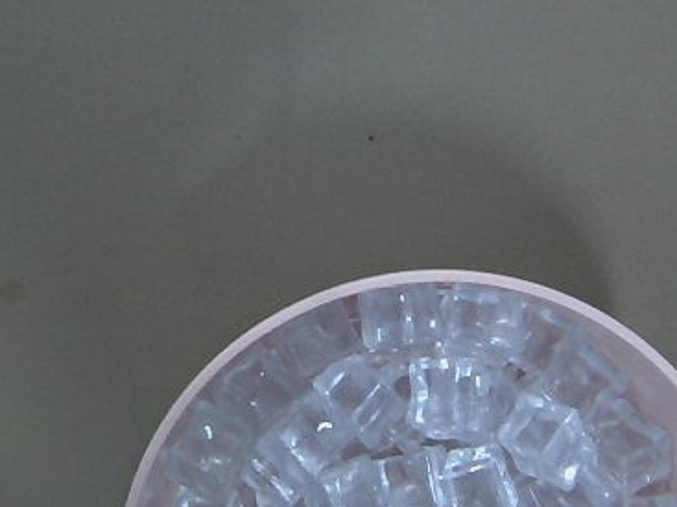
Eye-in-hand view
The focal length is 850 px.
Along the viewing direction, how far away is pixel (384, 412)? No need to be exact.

approx. 30 cm

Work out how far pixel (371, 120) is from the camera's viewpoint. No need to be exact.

approx. 35 cm

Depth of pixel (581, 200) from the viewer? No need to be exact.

approx. 35 cm

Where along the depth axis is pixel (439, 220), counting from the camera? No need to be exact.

approx. 35 cm

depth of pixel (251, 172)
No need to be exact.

approx. 35 cm

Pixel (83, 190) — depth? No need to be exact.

approx. 34 cm

